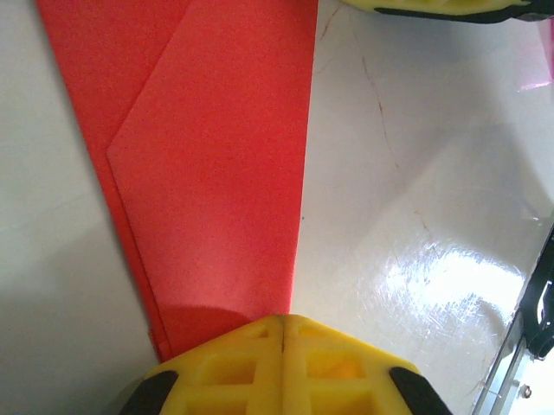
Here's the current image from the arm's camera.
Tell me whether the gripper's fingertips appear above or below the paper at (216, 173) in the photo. The gripper's fingertips appear below the paper at (216, 173) in the photo.
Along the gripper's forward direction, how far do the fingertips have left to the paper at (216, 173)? Around 0.2 in forward.
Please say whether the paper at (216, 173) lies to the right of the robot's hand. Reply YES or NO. NO
